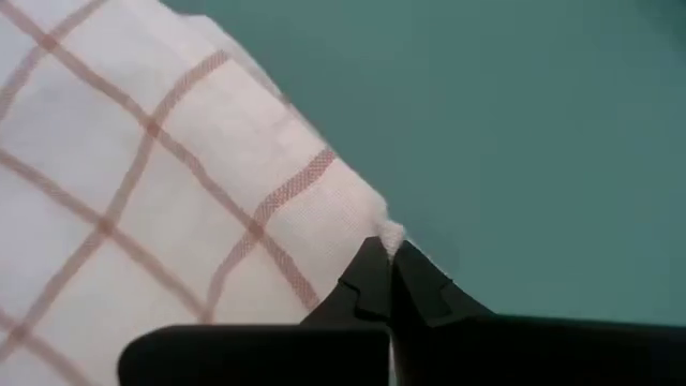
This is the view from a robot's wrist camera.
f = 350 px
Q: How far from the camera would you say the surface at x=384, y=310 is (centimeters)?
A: 6.3 cm.
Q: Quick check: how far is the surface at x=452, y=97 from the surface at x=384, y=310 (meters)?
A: Around 0.175 m.
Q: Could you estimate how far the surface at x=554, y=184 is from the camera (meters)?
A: About 0.199 m.
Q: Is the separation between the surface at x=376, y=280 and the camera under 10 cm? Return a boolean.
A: True
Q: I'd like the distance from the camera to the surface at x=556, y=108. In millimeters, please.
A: Around 206 mm.
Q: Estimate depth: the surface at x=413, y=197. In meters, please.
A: Approximately 0.197 m.
